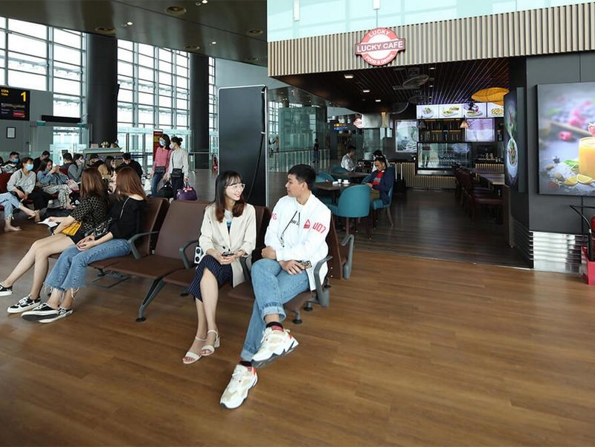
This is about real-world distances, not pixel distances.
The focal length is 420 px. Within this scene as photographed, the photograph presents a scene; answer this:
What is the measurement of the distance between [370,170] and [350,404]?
510 inches

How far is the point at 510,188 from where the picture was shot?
252 inches

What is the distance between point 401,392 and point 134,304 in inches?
105

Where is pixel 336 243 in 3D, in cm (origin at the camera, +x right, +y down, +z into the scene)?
(31, 17, 345)

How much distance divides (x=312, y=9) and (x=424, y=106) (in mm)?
9993

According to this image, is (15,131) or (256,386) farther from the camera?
(15,131)

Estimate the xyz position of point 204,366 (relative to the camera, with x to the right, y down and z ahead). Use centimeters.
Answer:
(-63, 96, 282)

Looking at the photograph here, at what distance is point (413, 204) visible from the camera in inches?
466

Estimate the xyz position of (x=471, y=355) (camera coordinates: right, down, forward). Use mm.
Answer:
(1225, 930, 3017)

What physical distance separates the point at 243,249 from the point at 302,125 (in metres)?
9.39

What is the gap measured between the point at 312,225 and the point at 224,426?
1.54 m

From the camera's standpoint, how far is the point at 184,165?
9.23 metres

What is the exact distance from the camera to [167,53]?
87.9 feet

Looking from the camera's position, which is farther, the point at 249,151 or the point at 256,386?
the point at 249,151

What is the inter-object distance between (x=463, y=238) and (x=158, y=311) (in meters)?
5.39

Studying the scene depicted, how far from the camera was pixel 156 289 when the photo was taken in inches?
145

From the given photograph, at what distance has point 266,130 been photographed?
6.65 m

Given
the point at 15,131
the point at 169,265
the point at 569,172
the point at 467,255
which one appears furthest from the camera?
the point at 15,131

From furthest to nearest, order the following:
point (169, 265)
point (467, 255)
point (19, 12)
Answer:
point (19, 12) → point (467, 255) → point (169, 265)

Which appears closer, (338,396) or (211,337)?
(338,396)

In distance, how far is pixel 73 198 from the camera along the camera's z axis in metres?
9.18

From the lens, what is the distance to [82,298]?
417 centimetres

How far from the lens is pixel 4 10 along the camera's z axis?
8291mm
